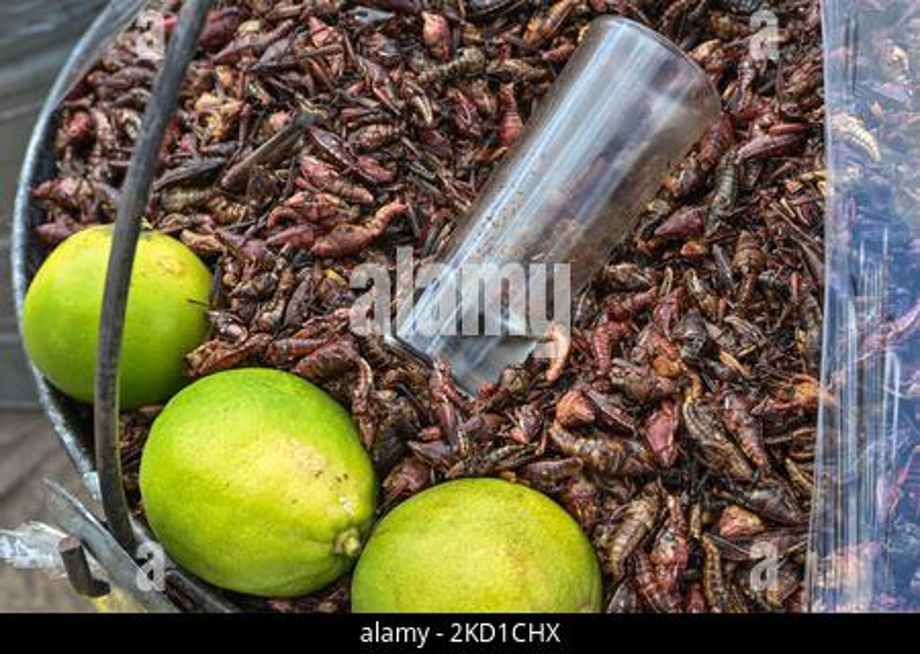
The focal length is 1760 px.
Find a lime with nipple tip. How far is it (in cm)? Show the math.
Position in the image: (258, 483)
Edges: (162, 411), (356, 554)
Size in the image = sqrt((356 - 162)^2 + (554 - 411)^2) = 241 px
Real size ≈ 5.8 cm
Distance from the camera = focal length * real size / size in the image = 1760 * 5.8 / 241 = 42.4 cm
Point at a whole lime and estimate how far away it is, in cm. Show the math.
Position in the image: (477, 554)
Edges: (360, 558), (593, 554)
Size in the image = sqrt((593 - 360)^2 + (558 - 554)^2) = 233 px
Real size ≈ 5.5 cm
Distance from the camera = focal length * real size / size in the image = 1760 * 5.5 / 233 = 41.5 cm
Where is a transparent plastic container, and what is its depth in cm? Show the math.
Position in the image: (561, 197)
Edges: (446, 356), (671, 45)
Size in the image = sqrt((671 - 446)^2 + (356 - 45)^2) = 384 px
Real size ≈ 10.1 cm
Distance from the camera = focal length * real size / size in the image = 1760 * 10.1 / 384 = 46.3 cm
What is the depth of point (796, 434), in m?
0.428
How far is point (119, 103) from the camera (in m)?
0.534
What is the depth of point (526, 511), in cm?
42.1
